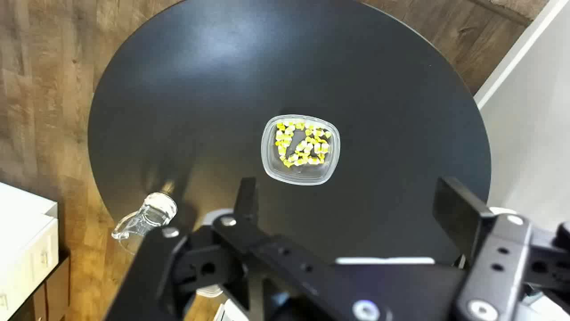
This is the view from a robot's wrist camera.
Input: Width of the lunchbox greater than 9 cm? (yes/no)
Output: yes
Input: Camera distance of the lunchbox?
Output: 80.4 cm
